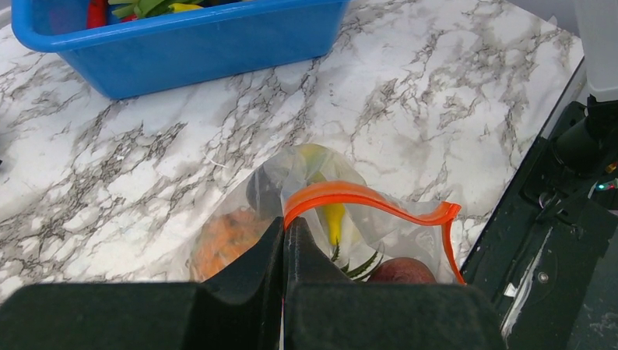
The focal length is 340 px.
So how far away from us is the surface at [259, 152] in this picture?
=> About 17.0 inches from the camera.
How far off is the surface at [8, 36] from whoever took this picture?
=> I'd say 19.1 inches.
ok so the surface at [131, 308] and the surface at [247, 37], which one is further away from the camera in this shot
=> The surface at [247, 37] is more distant.
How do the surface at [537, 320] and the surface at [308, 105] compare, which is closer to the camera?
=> The surface at [537, 320] is closer.
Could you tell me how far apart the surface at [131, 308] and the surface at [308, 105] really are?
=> Roughly 17.8 inches in a straight line.
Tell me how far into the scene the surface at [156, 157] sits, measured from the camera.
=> It's about 16.4 inches away.
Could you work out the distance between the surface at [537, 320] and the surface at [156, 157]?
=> About 18.7 inches.
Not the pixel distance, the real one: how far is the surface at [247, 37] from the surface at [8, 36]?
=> Close to 14.6 inches.
